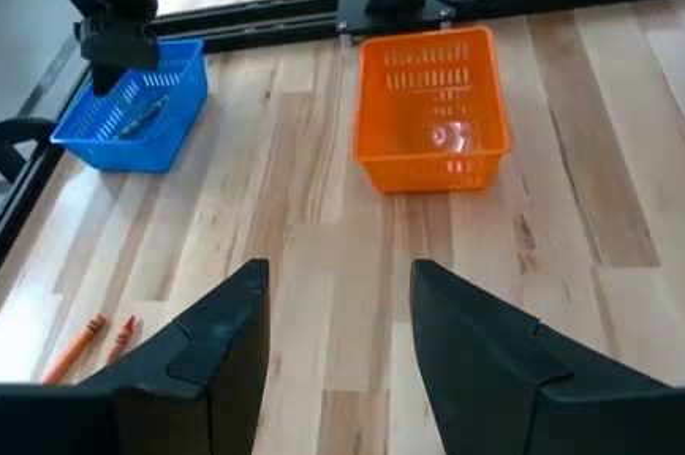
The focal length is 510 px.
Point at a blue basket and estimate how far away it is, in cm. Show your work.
Position in the image: (135, 111)
Edges: (100, 168), (181, 41)
Size in the image = sqrt((181 - 100)^2 + (168 - 41)^2) = 151 px
Physical size: about 15.9 cm
Depth = focal length * physical size / size in the image = 510 * 15.9 / 151 = 53.7 cm
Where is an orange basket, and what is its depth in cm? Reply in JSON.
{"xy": [451, 87], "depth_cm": 48.4}
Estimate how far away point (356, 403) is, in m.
0.328
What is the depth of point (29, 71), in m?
2.492
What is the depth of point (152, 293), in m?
0.420
